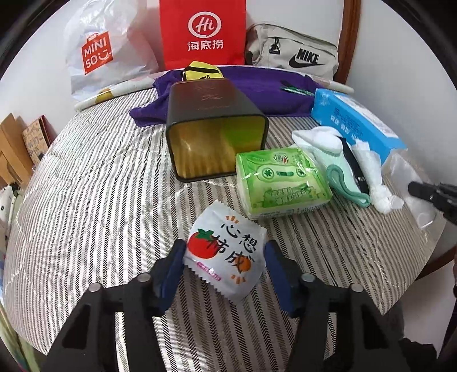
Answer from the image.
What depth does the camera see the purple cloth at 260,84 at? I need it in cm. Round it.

It's 34 cm away.

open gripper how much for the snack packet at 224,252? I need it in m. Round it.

Close to 0.06 m.

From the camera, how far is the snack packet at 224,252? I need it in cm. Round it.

Maybe 11 cm.

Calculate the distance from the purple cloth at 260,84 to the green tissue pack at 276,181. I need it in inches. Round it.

My estimate is 13 in.

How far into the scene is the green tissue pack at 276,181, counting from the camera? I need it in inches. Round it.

Roughly 5 in from the viewpoint.

